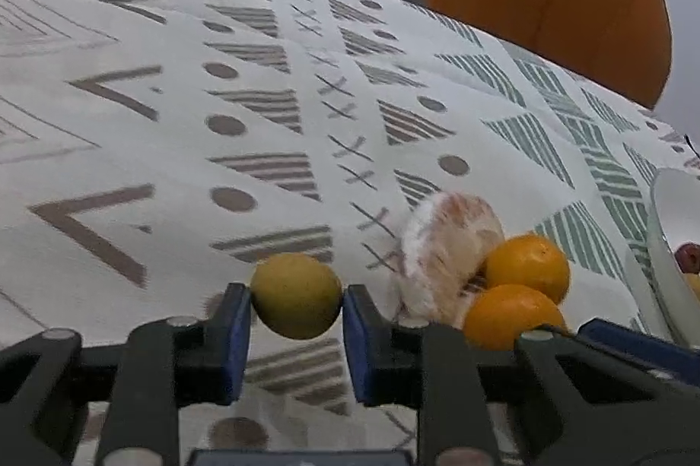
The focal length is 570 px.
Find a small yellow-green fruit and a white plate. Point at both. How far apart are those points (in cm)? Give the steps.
Small yellow-green fruit: at (295, 289), depth: about 13.7 cm
White plate: at (684, 210), depth: about 34.8 cm
Offset across the image: about 28.5 cm
Depth offset = 34.8 - 13.7 = 21.1 cm
Straight-line distance = sqrt(offset across the image^2 + depth offset^2) = sqrt(28.5^2 + 21.1^2) = 35.5 cm
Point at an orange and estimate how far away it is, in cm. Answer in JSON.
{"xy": [532, 261], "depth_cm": 22.5}
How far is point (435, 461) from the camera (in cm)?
6.0
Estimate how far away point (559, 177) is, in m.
0.339
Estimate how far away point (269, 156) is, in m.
0.251
